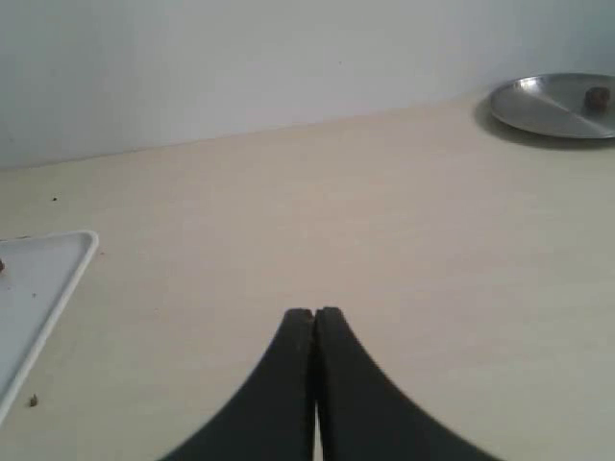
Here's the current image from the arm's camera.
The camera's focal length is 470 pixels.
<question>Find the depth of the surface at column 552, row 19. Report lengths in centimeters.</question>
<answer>Around 62.0 centimeters</answer>
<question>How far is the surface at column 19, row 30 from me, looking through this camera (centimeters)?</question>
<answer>Around 56.8 centimeters</answer>
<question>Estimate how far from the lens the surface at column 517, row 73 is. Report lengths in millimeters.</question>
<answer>Around 661 millimeters</answer>
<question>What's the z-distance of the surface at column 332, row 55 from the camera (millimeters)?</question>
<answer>Around 618 millimeters</answer>
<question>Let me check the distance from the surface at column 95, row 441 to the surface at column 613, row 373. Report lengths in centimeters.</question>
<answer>Around 32.3 centimeters</answer>
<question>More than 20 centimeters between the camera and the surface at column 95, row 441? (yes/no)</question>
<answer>Yes</answer>
